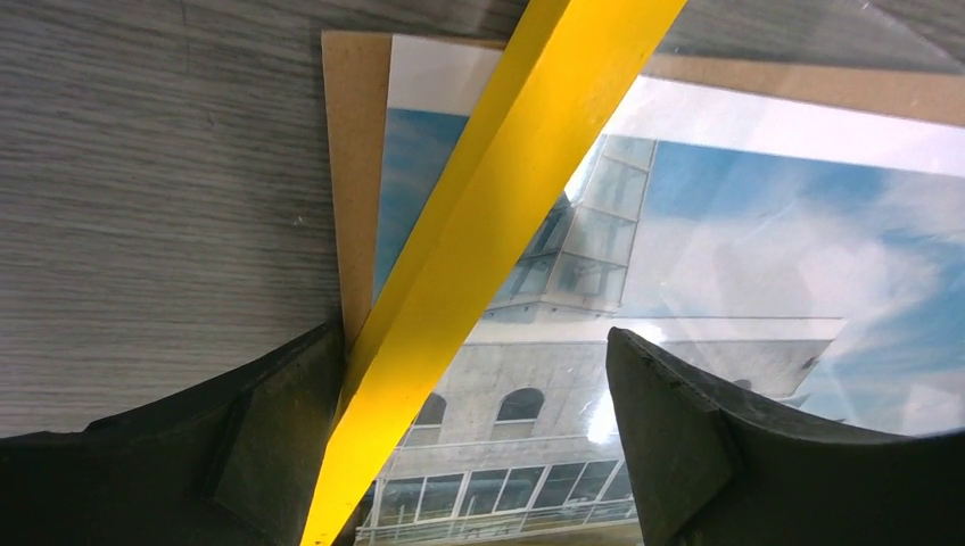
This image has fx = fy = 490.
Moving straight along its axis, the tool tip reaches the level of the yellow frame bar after 1.0 cm.
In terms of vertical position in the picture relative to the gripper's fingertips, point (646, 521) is further down.
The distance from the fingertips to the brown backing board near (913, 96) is 13.9 cm.
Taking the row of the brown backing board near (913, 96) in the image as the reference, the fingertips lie below it.
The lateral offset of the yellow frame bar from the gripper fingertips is 2.1 cm to the right.
